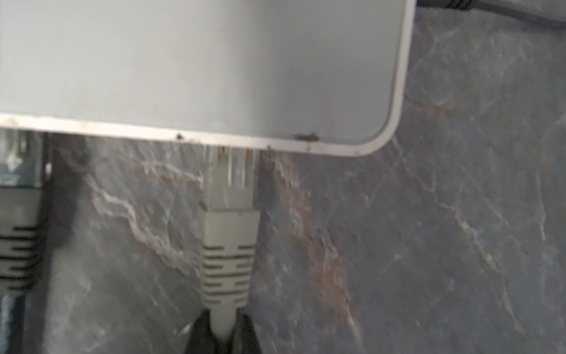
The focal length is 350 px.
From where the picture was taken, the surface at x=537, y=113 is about 0.136 metres away.
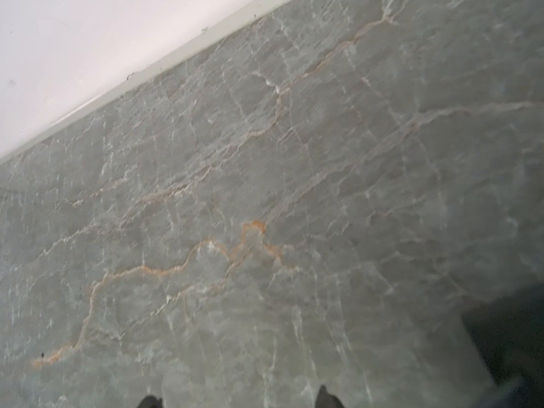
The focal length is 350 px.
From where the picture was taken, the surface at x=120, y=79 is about 0.259 metres away.
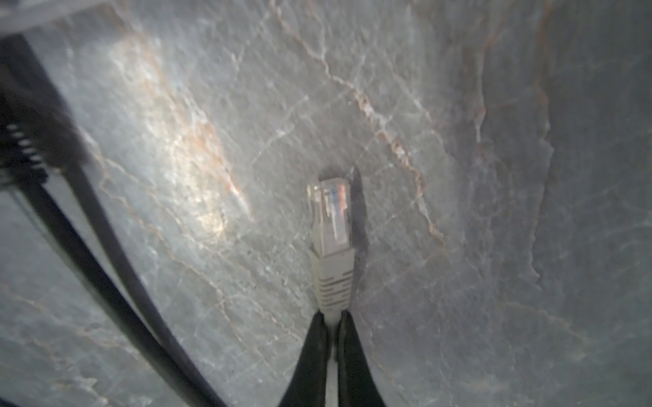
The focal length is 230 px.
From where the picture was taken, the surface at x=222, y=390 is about 0.109 metres away.
